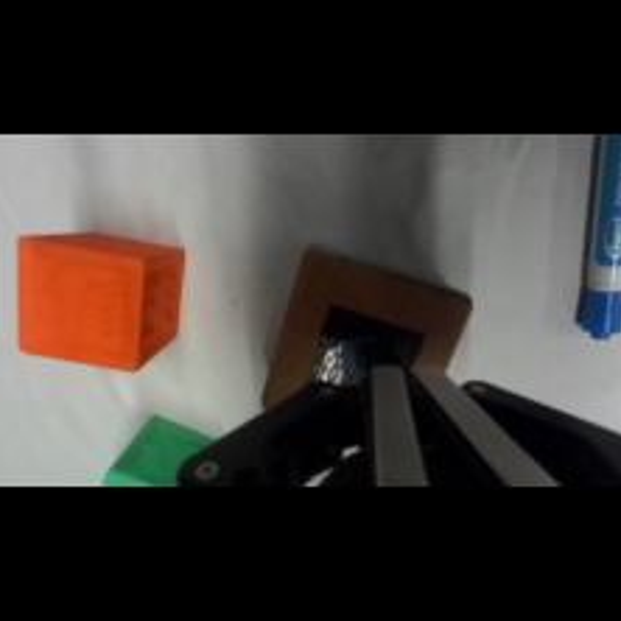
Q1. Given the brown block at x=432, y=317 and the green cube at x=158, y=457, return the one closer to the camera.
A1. brown block

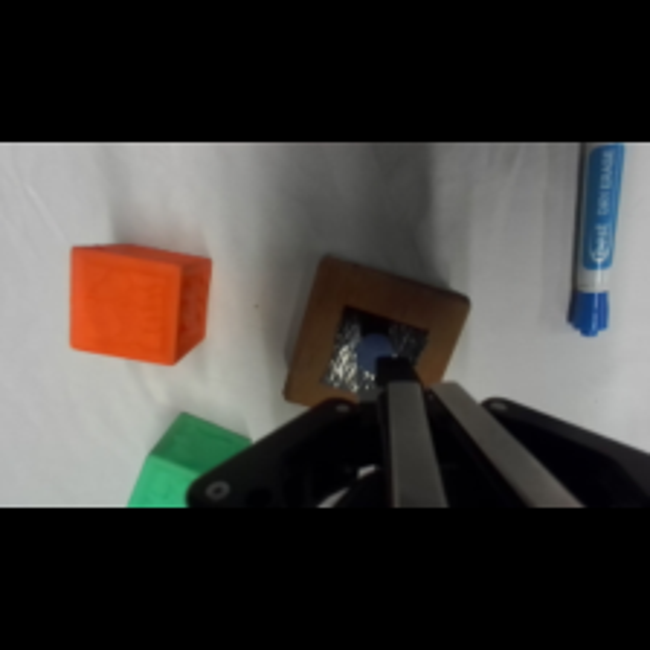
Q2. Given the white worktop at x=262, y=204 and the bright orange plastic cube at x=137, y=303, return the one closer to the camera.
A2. bright orange plastic cube

